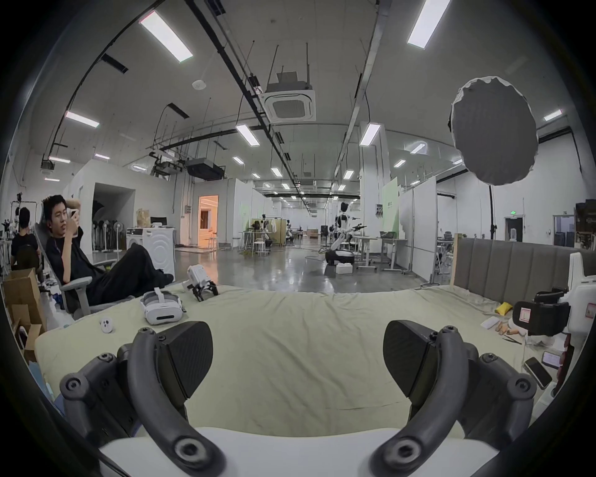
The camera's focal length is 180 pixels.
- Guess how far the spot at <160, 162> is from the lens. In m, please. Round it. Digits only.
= 5.3
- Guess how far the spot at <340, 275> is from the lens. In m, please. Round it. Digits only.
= 3.4
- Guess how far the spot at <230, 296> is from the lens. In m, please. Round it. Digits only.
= 0.9
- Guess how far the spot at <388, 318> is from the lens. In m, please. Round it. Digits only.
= 0.7
